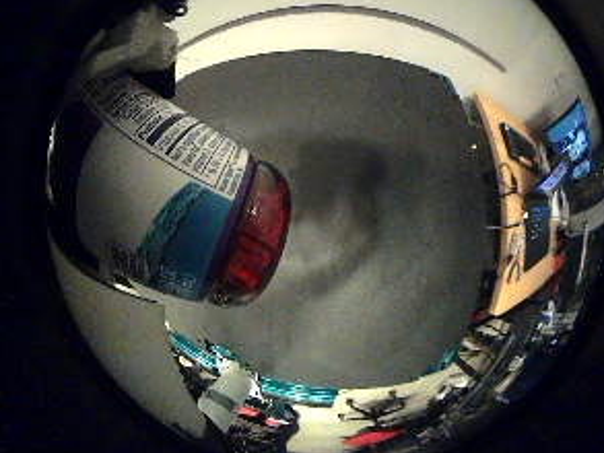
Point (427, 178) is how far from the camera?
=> About 8.9 in from the camera.
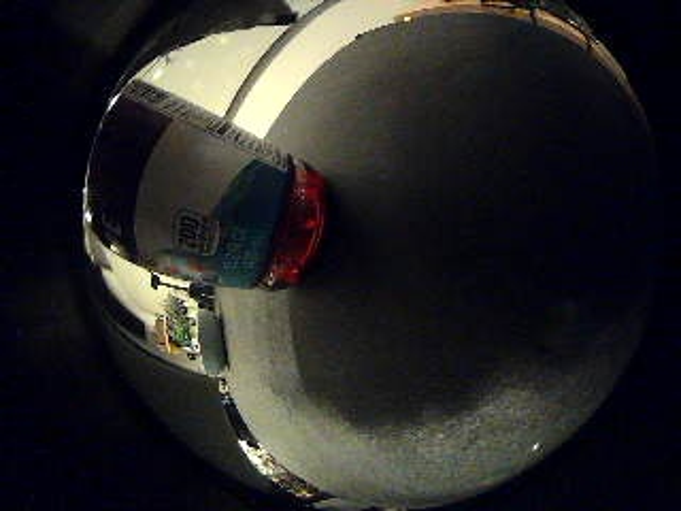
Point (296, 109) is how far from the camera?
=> About 8.4 in from the camera.
